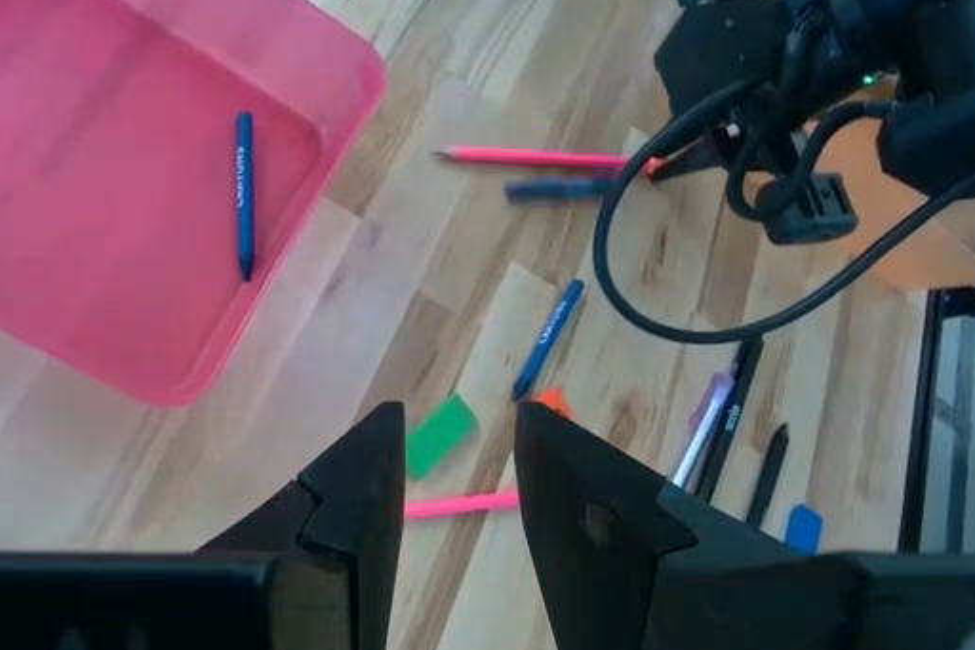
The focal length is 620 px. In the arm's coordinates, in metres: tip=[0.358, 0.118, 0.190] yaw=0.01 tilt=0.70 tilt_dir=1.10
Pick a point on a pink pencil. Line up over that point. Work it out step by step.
Pink pencil: at (461, 504)
Where the gripper would land: (282, 471)
Error right in the image ≈ 0.092 m
Error up in the image ≈ -0.016 m
Image right, in the arm's axes = (cos(yaw), sin(yaw)) = (cos(0.01), sin(0.01)) = (1.000, 0.010)
Image up, in the arm's axes = (-sin(yaw), cos(yaw)) = (-0.010, 1.000)
Move = error right × image right + error up × image up = 0.092 × (1.000, 0.010) + (-0.016) × (-0.010, 1.000) = (0.092, -0.015) m
New position = tip + move = (0.358, 0.118) + (0.092, -0.015) = (0.450, 0.103) m
Distance to move = √(0.092² + (-0.015)²) = 0.093 m
Lined up to begin with (within 0.02 m)? 0.093 ≥ 0.02, so no
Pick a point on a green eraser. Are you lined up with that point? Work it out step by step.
Green eraser: at (450, 424)
Where the gripper would land: (282, 471)
Error right in the image ≈ 0.087 m
Error up in the image ≈ 0.025 m
Image right, in the arm's axes = (cos(yaw), sin(yaw)) = (cos(0.01), sin(0.01)) = (1.000, 0.010)
Image up, in the arm's axes = (-sin(yaw), cos(yaw)) = (-0.010, 1.000)
Move = error right × image right + error up × image up = 0.087 × (1.000, 0.010) + 0.025 × (-0.010, 1.000) = (0.087, 0.026) m
New position = tip + move = (0.358, 0.118) + (0.087, 0.026) = (0.445, 0.144) m
Distance to move = √(0.087² + 0.026²) = 0.091 m
Lined up (within 0.02 m)? 0.091 ≥ 0.02, so no
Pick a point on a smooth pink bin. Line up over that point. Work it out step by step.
Smooth pink bin: at (21, 101)
Where the gripper would land: (282, 471)
Error right in the image ≈ -0.129 m
Error up in the image ≈ 0.164 m
Image right, in the arm's axes = (cos(yaw), sin(yaw)) = (cos(0.01), sin(0.01)) = (1.000, 0.010)
Image up, in the arm's axes = (-sin(yaw), cos(yaw)) = (-0.010, 1.000)
Move = error right × image right + error up × image up = -0.129 × (1.000, 0.010) + 0.164 × (-0.010, 1.000) = (-0.131, 0.163) m
New position = tip + move = (0.358, 0.118) + (-0.131, 0.163) = (0.227, 0.281) m
Distance to move = √((-0.131)² + 0.163²) = 0.209 m
Lined up to begin with (within 0.02 m)? 0.209 ≥ 0.02, so no
